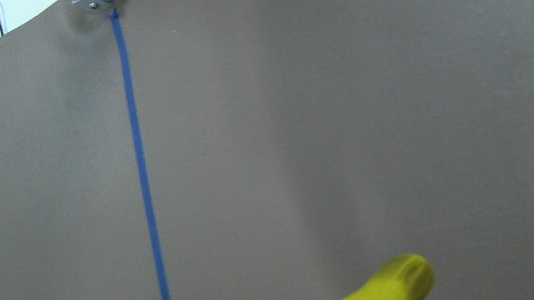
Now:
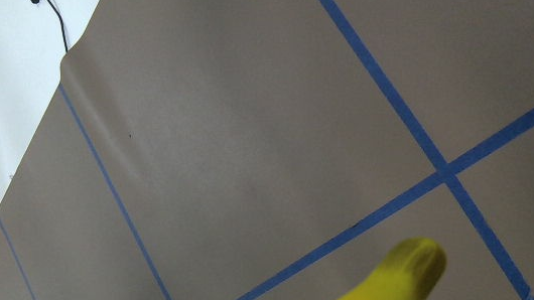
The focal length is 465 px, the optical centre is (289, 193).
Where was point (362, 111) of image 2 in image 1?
[223, 275]
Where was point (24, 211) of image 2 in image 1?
out of view
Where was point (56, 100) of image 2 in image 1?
out of view
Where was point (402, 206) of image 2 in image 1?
out of view
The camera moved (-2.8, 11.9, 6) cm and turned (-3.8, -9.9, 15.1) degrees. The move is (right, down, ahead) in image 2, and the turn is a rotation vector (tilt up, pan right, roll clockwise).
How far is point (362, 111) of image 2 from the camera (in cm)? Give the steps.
In image 1: (223, 275)
Lens distortion: small
Corrected for the turn = (223, 275) rotated by (3.8, 9.9, -15.1) degrees = (322, 247)
Parallax in y = 247 - 111 = 136 px
Pixels from centre = 247 - 193 = 54 px
Depth = (focal length · move down - pixels from centre · move ahead) / parallax = (465 · 11.9 - 54 · 6) / 136 = (5533.5 - 324) / 136 = 5209.5 / 136 = 38.3 cm
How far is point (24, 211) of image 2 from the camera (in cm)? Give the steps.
In image 1: out of view, so can't triangulate
Estimated depth ≈ 82.2 cm
